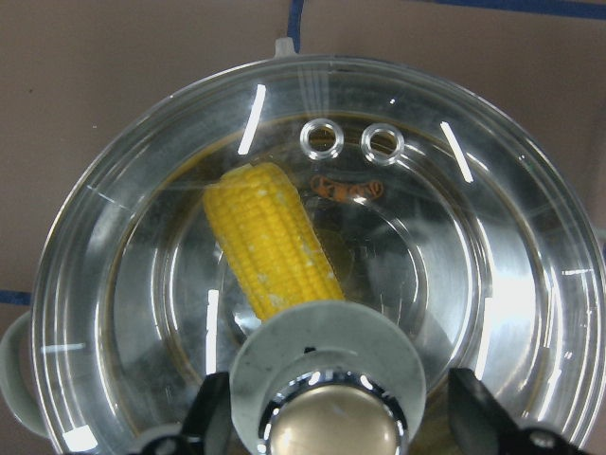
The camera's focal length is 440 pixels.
(1) how far is the lid located at (449, 227) off the gripper centerline, left or right?
Options: 7.2 centimetres to the left | 7.2 centimetres to the right
Solution: 7.2 centimetres to the right
(2) State the lateral offset of the pot handle located at (20, 400) with respect to the gripper tips.
Options: 14.6 centimetres to the right | 14.6 centimetres to the left
Solution: 14.6 centimetres to the left
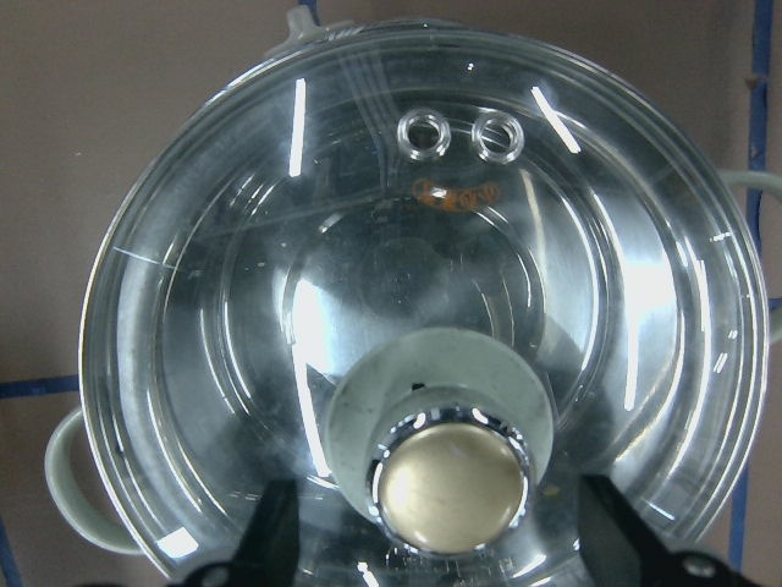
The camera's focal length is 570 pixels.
(3) how far is the pot handle located at (104, 532) off the gripper centerline, left or right?
Options: 12.5 centimetres to the right | 12.5 centimetres to the left
Solution: 12.5 centimetres to the left
